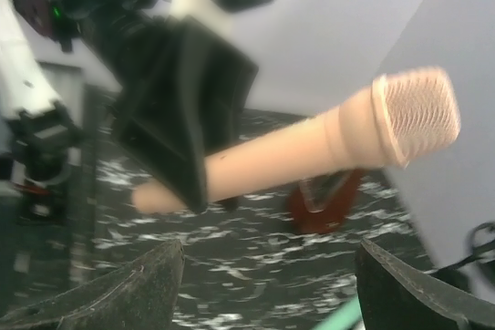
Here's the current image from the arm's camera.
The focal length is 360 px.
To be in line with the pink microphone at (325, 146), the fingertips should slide 3.1 cm right.
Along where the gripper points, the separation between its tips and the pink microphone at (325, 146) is 6.7 cm.
